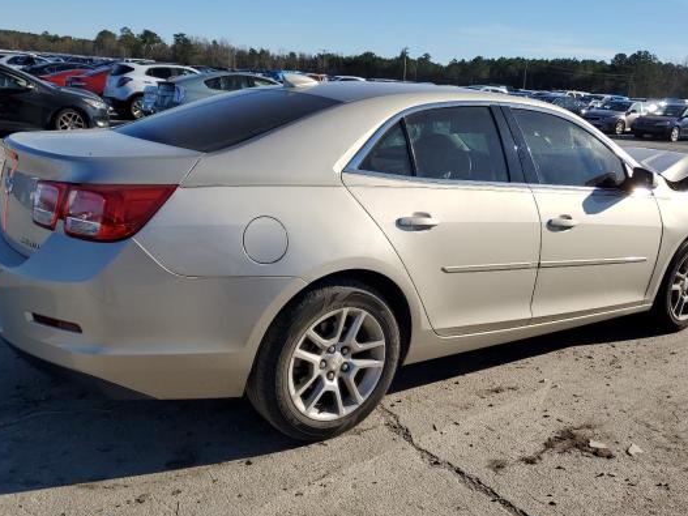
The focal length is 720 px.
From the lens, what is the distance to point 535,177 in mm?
3959

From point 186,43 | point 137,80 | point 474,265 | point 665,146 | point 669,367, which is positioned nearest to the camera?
point 474,265

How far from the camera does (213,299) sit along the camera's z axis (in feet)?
9.31

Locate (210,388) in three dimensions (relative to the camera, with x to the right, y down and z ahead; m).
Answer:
(-0.55, 0.54, 2.99)

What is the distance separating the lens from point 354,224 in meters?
3.13

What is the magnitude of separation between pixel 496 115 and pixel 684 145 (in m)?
24.8

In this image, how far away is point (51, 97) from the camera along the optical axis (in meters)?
13.1

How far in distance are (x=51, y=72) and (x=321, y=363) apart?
28.9m

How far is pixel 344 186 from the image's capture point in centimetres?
318

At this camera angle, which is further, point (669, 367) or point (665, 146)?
point (665, 146)

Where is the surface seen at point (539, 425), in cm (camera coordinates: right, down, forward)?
(98, 84, 359)

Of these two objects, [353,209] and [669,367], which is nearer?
[353,209]

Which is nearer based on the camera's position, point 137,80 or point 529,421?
point 529,421

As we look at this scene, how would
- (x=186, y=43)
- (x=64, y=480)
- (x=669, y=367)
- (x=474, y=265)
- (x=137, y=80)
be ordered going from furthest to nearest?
(x=186, y=43) > (x=137, y=80) > (x=669, y=367) > (x=474, y=265) > (x=64, y=480)

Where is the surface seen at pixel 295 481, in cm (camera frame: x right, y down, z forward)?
(-20, 92, 299)

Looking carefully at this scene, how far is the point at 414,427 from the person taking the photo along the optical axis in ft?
11.4

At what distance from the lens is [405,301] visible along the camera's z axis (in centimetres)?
339

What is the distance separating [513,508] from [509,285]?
127 centimetres

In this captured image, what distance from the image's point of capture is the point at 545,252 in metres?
3.88

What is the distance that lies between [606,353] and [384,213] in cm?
221

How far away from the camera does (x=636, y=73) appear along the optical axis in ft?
244

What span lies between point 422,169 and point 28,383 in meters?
2.25

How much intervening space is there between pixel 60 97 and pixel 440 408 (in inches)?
455
